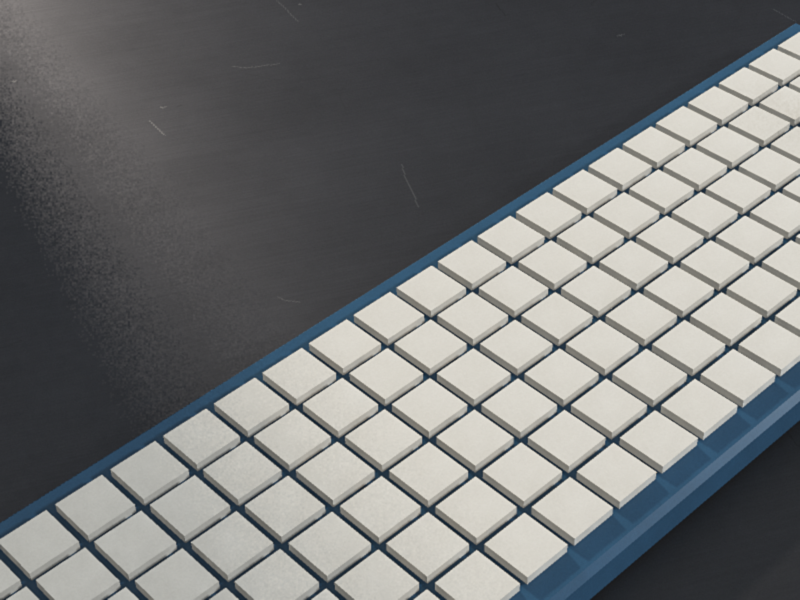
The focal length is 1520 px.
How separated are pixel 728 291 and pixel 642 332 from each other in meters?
0.037

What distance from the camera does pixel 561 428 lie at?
0.448 metres

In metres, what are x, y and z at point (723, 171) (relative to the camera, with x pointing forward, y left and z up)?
(0.544, -0.116, 0.046)

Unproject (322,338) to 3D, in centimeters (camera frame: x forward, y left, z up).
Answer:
(47.9, 2.4, -1.2)

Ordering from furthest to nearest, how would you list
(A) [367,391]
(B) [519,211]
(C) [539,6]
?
(C) [539,6] > (B) [519,211] > (A) [367,391]

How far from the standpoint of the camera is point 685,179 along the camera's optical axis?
0.540 m

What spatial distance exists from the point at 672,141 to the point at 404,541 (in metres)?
0.211

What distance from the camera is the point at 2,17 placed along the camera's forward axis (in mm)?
665

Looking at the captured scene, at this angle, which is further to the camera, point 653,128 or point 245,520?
point 653,128

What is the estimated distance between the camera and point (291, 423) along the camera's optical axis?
452 millimetres

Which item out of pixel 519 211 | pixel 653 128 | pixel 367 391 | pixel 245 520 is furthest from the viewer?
pixel 653 128

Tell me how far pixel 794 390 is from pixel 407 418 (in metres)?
0.118

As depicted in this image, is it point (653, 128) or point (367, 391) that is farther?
point (653, 128)

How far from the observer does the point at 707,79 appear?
0.592 meters

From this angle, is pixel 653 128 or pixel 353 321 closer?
pixel 353 321

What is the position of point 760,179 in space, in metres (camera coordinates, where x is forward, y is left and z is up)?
(0.539, -0.128, 0.043)

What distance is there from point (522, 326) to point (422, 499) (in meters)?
0.078

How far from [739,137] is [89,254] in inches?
9.43

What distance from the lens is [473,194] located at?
0.562 m

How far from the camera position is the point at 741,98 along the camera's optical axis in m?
0.580

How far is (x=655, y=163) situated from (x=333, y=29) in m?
0.173

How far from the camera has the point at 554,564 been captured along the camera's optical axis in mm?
413

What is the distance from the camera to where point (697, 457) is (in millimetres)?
442
